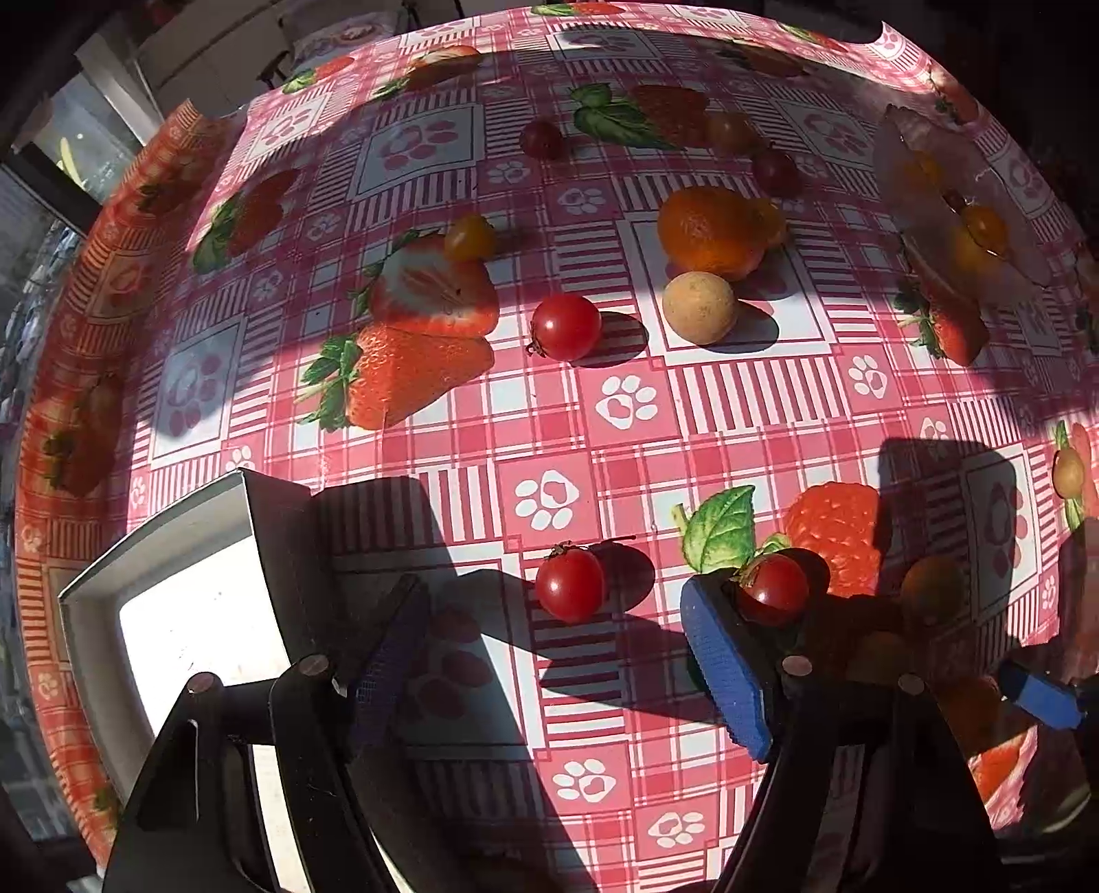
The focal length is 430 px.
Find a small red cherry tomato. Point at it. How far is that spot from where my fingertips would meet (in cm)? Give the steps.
Where the fingertips would meet: pixel (553, 579), depth ≈ 13.1 cm
Small red cherry tomato: pixel (570, 584), depth ≈ 10.8 cm
Forward = object depth - fingertip depth = 10.8 - 13.1 = -2.3 cm
Right of the fingertips ≈ 0.4 cm
Down from the fingertips ≈ -0.5 cm
Distance = √(forward² + right² + down²) = √((-2.3)² + 0.4² + (-0.5)²) = 2.4 cm
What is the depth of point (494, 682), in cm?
11.8
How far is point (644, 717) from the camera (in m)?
0.112
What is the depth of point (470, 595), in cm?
12.5
